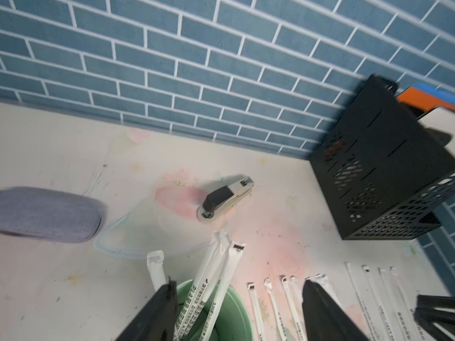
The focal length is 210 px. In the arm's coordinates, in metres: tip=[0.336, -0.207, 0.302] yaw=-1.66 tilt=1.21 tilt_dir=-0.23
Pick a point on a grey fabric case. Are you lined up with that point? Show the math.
Grey fabric case: pixel (52, 215)
Where the gripper would land, going straight down: (182, 331)
Error right in the image ≈ -0.208 m
Error up in the image ≈ 0.135 m
Image right, in the arm's axes = (cos(yaw), sin(yaw)) = (cos(-1.66), sin(-1.66)) = (-0.089, -0.996)
Image up, in the arm's axes = (-sin(yaw), cos(yaw)) = (0.996, -0.089)
Move = error right × image right + error up × image up = -0.208 × (-0.089, -0.996) + 0.135 × (0.996, -0.089) = (0.153, 0.195) m
New position = tip + move = (0.336, -0.207) + (0.153, 0.195) = (0.489, -0.012) m
Length of the move = √(0.153² + 0.195²) = 0.248 m
Lined up (within 0.02 m)? 0.248 ≥ 0.02, so no
